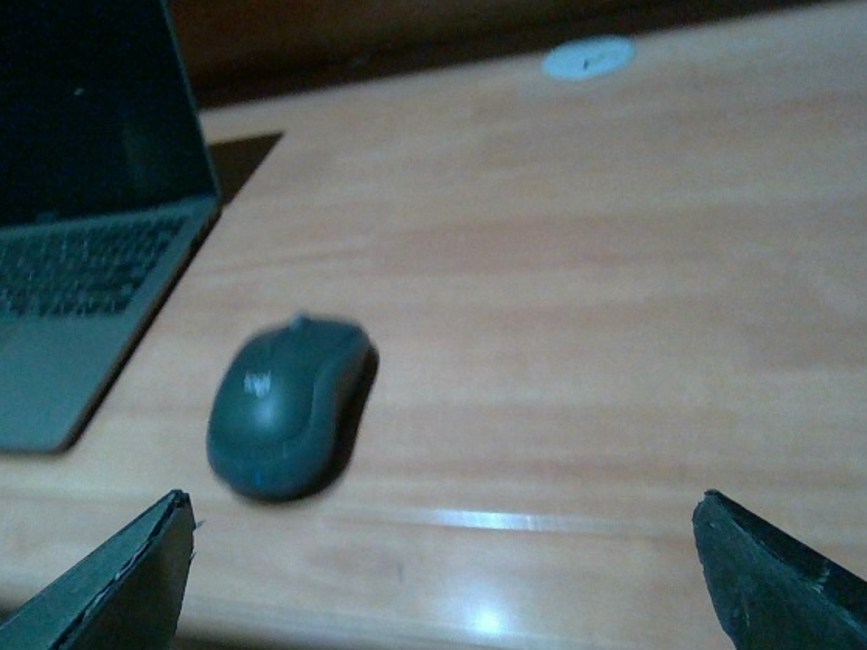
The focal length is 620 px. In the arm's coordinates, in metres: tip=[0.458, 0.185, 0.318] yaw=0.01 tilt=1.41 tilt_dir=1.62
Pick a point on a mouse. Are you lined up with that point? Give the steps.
Mouse: pixel (286, 406)
Spot straight below the gripper: below the image
Error right in the image ≈ -0.064 m
Error up in the image ≈ 0.113 m
Image right, in the arm's axes = (cos(yaw), sin(yaw)) = (cos(0.01), sin(0.01)) = (1.000, 0.010)
Image up, in the arm's axes = (-sin(yaw), cos(yaw)) = (-0.010, 1.000)
Move = error right · image right + error up · image up = -0.064 · (1.000, 0.010) + 0.113 · (-0.010, 1.000) = (-0.065, 0.112) m
New position = tip + move = (0.458, 0.185) + (-0.065, 0.112) = (0.393, 0.297) m
Distance to move = √((-0.065)² + 0.112²) = 0.129 m
Lined up (within 0.02 m)? 0.129 ≥ 0.02, so no
